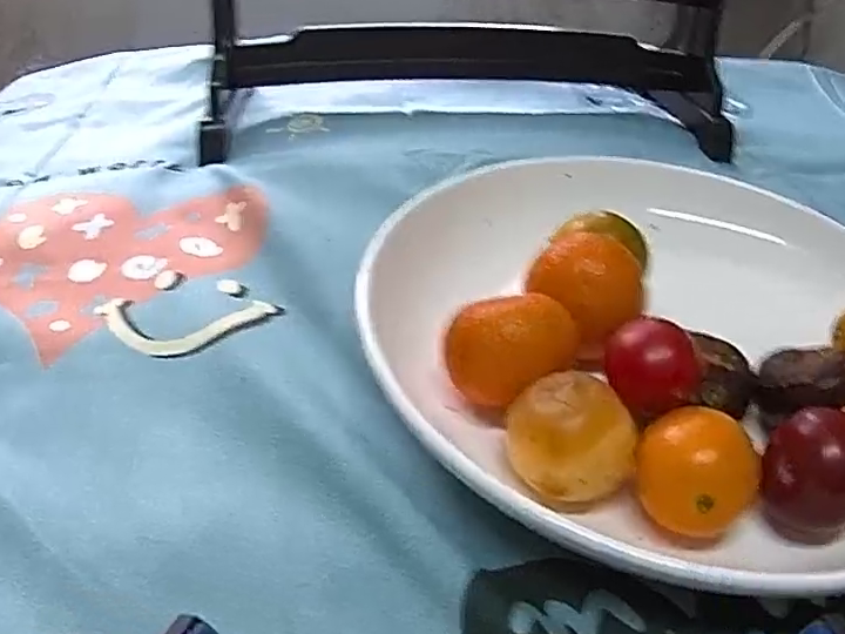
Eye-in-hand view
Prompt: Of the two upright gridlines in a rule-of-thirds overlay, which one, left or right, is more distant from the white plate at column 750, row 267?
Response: Left

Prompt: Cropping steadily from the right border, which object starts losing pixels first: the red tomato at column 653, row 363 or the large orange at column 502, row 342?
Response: The red tomato

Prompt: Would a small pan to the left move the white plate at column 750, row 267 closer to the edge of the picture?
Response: Yes

